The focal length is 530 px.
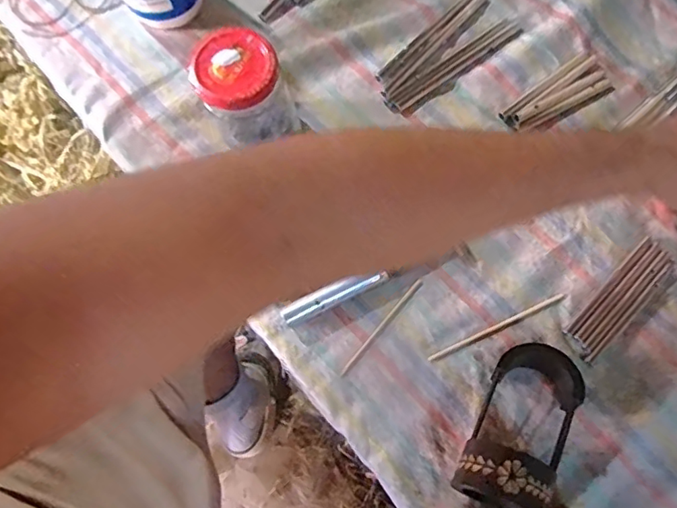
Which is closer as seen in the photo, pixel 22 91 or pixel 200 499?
pixel 200 499

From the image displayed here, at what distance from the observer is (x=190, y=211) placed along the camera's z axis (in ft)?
0.814

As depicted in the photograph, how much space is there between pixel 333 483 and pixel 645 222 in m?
0.687

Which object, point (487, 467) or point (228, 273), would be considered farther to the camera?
point (487, 467)

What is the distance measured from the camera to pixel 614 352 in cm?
39.7

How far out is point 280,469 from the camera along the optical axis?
91.4cm

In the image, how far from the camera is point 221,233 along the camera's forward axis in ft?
0.834

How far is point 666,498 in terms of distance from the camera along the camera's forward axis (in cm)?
35.4

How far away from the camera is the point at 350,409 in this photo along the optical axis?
419mm

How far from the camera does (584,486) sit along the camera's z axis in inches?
14.37

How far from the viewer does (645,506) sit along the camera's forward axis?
0.355 metres

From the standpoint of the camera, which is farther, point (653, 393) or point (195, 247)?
point (653, 393)

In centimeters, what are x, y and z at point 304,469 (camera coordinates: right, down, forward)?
(-5.8, 37.9, 90.7)

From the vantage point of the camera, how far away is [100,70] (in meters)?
0.554

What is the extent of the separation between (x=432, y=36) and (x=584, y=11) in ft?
0.465

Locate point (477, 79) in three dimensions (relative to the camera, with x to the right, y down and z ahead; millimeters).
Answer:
(130, -158, 502)

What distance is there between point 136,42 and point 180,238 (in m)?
0.396

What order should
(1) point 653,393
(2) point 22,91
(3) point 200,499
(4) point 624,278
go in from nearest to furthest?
(1) point 653,393
(4) point 624,278
(3) point 200,499
(2) point 22,91

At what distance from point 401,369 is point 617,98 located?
317 mm

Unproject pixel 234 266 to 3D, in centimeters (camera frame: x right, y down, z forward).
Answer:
(-4.7, 0.7, 26.1)

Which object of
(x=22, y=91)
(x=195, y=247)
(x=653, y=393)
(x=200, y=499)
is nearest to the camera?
(x=195, y=247)

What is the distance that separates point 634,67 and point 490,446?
377mm

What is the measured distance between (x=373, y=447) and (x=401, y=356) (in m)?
0.076
